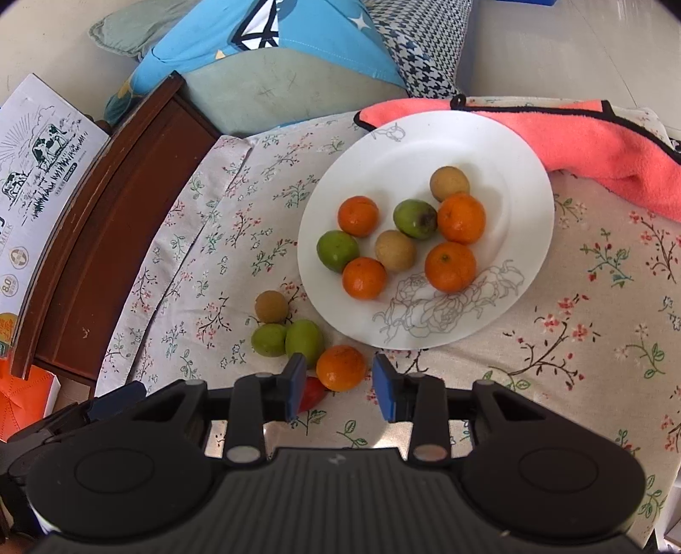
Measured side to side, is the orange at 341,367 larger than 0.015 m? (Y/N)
Y

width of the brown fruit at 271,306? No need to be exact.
Close to 0.03 m.

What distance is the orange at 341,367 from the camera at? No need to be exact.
Roughly 0.19 m.

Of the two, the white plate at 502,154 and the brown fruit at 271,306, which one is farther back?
My answer is the brown fruit.

